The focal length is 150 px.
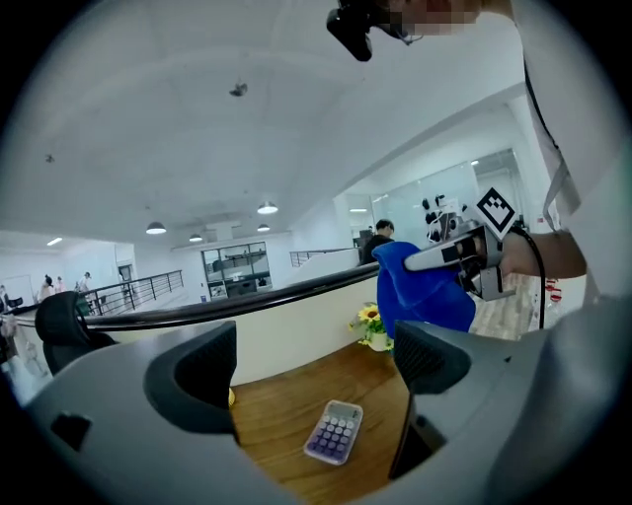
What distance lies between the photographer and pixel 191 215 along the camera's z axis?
151.28 inches

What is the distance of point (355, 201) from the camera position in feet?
12.798

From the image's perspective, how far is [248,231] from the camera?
215.86 inches

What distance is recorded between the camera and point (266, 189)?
4.030 meters

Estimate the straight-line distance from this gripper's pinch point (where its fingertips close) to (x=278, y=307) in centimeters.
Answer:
40.2

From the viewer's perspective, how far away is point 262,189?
3.988m

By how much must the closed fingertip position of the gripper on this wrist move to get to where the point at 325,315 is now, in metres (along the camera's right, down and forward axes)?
(0.015, 0.186, 0.415)

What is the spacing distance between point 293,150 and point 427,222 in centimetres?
339.4

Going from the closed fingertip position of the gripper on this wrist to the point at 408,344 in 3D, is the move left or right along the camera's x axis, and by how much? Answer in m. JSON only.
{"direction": "right", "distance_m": 0.051}

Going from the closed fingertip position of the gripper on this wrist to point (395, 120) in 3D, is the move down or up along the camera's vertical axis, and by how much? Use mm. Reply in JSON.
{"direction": "up", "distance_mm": 1684}

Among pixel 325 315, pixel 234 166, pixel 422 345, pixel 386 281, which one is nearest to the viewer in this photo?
pixel 422 345

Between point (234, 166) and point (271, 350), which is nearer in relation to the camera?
point (271, 350)

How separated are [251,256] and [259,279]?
949 mm

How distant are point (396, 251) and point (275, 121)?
3004 millimetres

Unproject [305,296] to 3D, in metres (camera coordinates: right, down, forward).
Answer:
(-0.047, 0.160, 0.503)

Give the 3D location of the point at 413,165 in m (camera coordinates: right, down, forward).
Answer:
(2.099, -1.914, 2.748)

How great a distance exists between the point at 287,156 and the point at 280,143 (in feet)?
1.436

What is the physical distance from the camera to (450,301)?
154 millimetres

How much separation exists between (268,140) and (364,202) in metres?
2.854

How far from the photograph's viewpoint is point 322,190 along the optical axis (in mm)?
3349

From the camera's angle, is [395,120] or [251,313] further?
[395,120]

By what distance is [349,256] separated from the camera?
7.958 feet

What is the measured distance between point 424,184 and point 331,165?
2221 mm

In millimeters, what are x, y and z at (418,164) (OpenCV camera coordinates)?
(2176, -1907, 2664)

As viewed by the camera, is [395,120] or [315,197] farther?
[315,197]

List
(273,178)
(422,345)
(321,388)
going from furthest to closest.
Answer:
(273,178) > (321,388) > (422,345)

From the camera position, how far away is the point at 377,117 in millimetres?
1564
